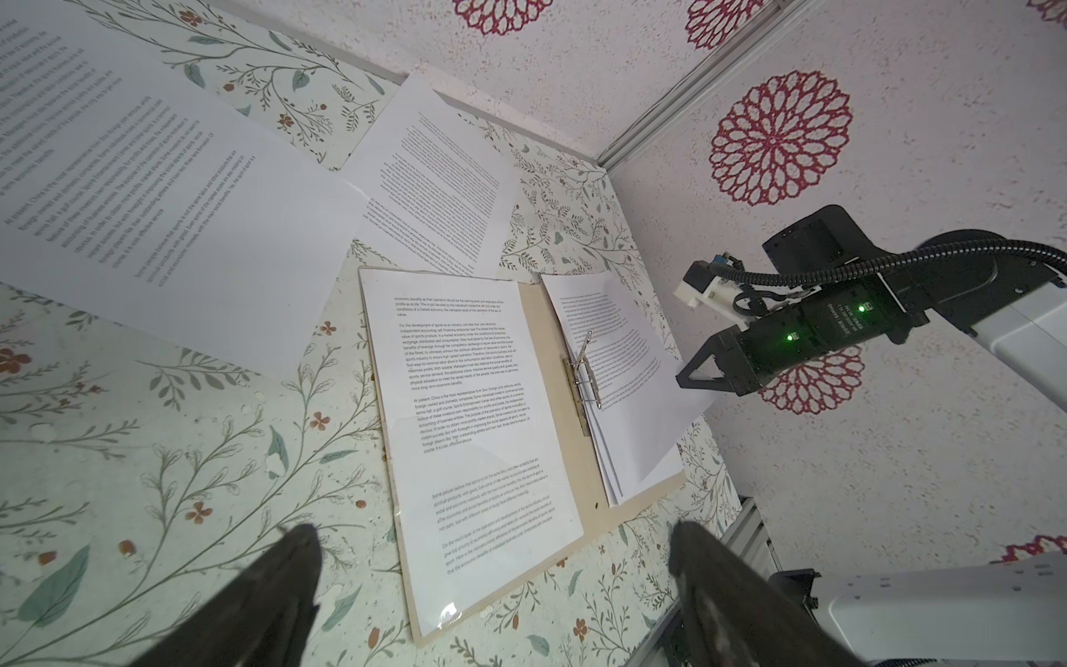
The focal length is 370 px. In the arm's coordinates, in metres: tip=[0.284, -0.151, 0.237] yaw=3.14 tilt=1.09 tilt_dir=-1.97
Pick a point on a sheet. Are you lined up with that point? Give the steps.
Sheet: pixel (487, 512)
Where the gripper would land if lowered vertically: (297, 549)
Gap right in the image ≈ 0.159 m
Gap up in the image ≈ 0.027 m
Image right, in the arm's axes = (cos(yaw), sin(yaw)) = (cos(3.14), sin(3.14)) = (-1.000, 0.002)
Image up, in the arm's axes = (-sin(yaw), cos(yaw)) = (-0.002, -1.000)
Move = gap right * image right + gap up * image up = 0.159 * (-1.000, 0.002) + 0.027 * (-0.002, -1.000) = (-0.159, -0.027) m
New position = tip + move = (0.284, -0.151) + (-0.159, -0.027) = (0.125, -0.178) m
Distance to move = sqrt((-0.159)^2 + (-0.027)^2) = 0.161 m
Lined up (within 0.02 m)? 0.161 >= 0.02, so no
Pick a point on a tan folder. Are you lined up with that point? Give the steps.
Tan folder: pixel (602, 517)
Where the gripper would land if lowered vertically: (297, 549)
Gap right in the image ≈ 0.330 m
Gap up in the image ≈ 0.028 m
Image right, in the arm's axes = (cos(yaw), sin(yaw)) = (cos(3.14), sin(3.14)) = (-1.000, 0.002)
Image up, in the arm's axes = (-sin(yaw), cos(yaw)) = (-0.002, -1.000)
Move = gap right * image right + gap up * image up = 0.330 * (-1.000, 0.002) + 0.028 * (-0.002, -1.000) = (-0.330, -0.027) m
New position = tip + move = (0.284, -0.151) + (-0.330, -0.027) = (-0.046, -0.178) m
Distance to move = sqrt((-0.330)^2 + (-0.027)^2) = 0.331 m
Lined up (within 0.02 m)? 0.331 >= 0.02, so no
